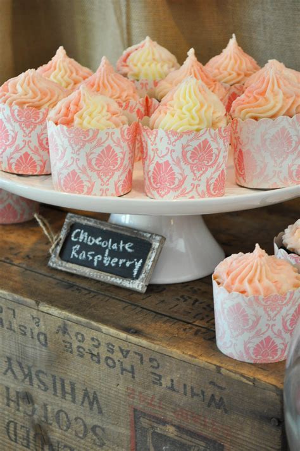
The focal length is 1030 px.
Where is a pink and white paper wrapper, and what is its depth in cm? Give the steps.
Location: (92, 159)
Endpoints: (50, 155), (133, 164)
Apparent span = √((133 − 50)² + (164 − 155)²) = 83 px
Physical span ≈ 5.9 cm
Distance = focal length × physical span / apparent span = 1030 × 5.9 / 83 = 73.2 cm
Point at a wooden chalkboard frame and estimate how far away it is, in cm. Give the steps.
Location: (105, 275)
Endpoints: (57, 243), (156, 262)
Apparent span = √((156 − 57)² + (262 − 243)²) = 101 px
Physical span ≈ 7.7 cm
Distance = focal length × physical span / apparent span = 1030 × 7.7 / 101 = 78.5 cm
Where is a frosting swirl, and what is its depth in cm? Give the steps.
Location: (189, 108)
Endpoints: (152, 114), (222, 104)
Apparent span = √((222 − 152)² + (114 − 104)²) = 71 px
Physical span ≈ 4.9 cm
Distance = focal length × physical span / apparent span = 1030 × 4.9 / 71 = 71.1 cm
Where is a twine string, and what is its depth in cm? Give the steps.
Location: (47, 231)
Endpoints: (38, 213), (55, 246)
Apparent span = √((55 − 38)² + (246 − 213)²) = 37 px
Physical span ≈ 3.1 cm
Distance = focal length × physical span / apparent span = 1030 × 3.1 / 37 = 86.3 cm
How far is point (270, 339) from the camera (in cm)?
67.5
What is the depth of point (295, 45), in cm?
89.6
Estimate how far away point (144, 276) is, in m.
0.770
